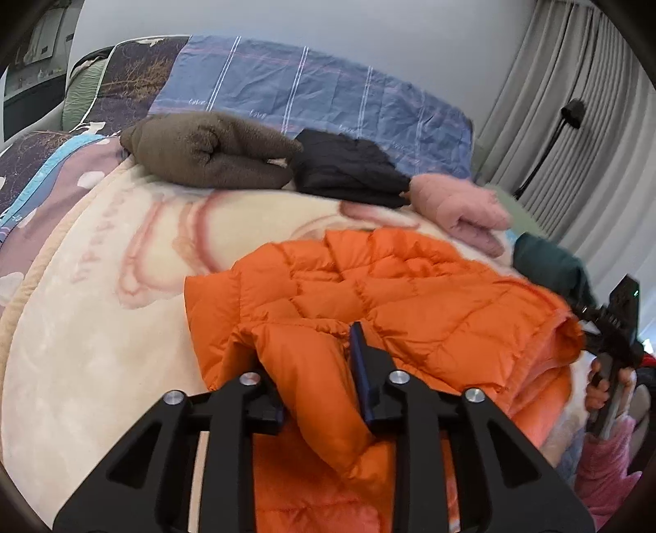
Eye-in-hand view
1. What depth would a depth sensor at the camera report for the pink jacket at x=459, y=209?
That's 0.480 m.
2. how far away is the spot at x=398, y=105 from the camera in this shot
Roughly 0.981 m.
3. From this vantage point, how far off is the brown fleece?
0.319 m.
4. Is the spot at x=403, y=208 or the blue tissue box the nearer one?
I can't spot any blue tissue box.
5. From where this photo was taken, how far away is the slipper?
I don't see the slipper anywhere in the frame.
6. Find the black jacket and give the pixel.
x=349, y=168
